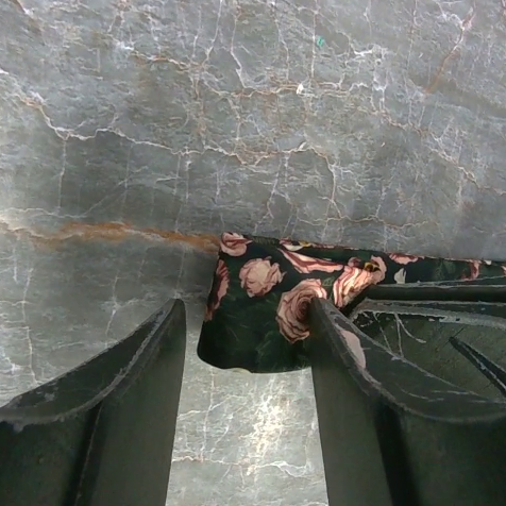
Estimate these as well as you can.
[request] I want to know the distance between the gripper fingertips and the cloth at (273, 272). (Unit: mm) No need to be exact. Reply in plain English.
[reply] The distance separating the cloth from the fingertips is 15 mm.
